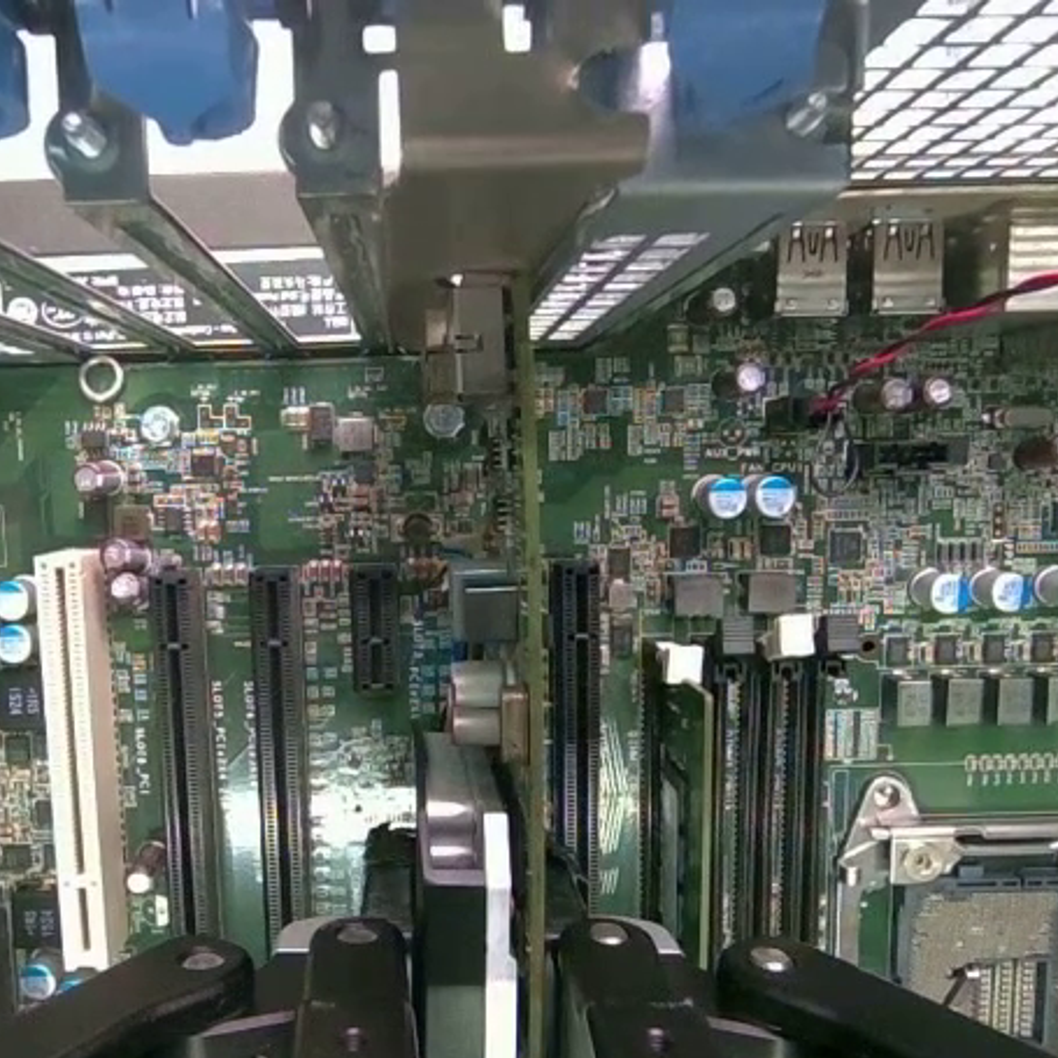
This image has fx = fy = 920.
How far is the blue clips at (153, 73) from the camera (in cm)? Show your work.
Real span ≈ 1.3 cm
Endpoints: (87, 73), (256, 73)
Apparent span = 256 - 87 = 169 px
Depth = focal length × real span / apparent span = 920 × 1.3 / 169 = 7.1 cm
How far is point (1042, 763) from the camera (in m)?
0.19
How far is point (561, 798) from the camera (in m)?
0.19
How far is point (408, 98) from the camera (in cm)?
7.6
